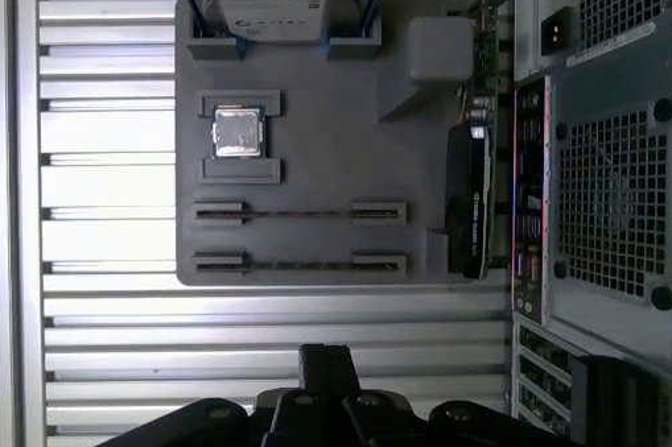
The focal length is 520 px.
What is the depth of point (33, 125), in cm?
37.4
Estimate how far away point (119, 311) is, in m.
0.377
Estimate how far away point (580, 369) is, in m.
0.251
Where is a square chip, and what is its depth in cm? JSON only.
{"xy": [236, 125], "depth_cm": 35.7}
